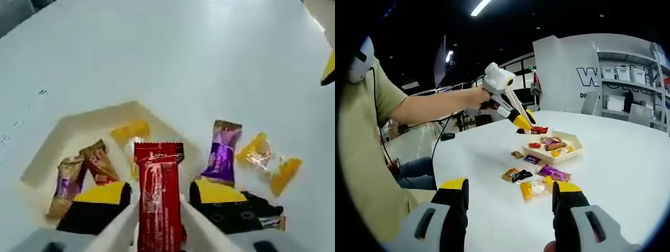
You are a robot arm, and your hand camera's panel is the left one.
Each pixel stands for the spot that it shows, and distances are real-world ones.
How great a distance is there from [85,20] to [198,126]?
0.540 meters

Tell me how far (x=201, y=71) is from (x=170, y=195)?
269 millimetres

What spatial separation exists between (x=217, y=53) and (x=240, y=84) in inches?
3.84

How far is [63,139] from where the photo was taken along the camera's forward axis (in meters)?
0.266

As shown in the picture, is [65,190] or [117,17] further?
[117,17]

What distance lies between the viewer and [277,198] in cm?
20.6

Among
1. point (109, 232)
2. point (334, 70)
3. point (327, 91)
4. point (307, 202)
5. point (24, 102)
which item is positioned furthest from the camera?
point (24, 102)

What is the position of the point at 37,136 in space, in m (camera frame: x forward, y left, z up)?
(0.293, 0.207, -0.025)

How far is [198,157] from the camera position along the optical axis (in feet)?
0.828

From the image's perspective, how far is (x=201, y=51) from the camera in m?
0.391

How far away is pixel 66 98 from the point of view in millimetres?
343

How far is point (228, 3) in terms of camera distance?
551 millimetres

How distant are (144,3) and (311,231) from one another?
727 millimetres

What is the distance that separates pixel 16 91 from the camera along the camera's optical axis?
37.5cm

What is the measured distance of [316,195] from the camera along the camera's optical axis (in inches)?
7.72

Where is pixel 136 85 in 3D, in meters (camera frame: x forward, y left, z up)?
(0.346, 0.051, 0.067)

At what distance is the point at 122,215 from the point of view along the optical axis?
0.268 ft

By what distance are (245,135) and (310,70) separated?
0.216m

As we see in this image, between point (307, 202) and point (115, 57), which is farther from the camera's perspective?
point (115, 57)

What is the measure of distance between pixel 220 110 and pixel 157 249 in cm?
22.7

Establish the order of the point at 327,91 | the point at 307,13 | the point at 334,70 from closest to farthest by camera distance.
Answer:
the point at 334,70, the point at 327,91, the point at 307,13

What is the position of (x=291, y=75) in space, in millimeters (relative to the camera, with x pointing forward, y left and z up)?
(324, -225, 81)
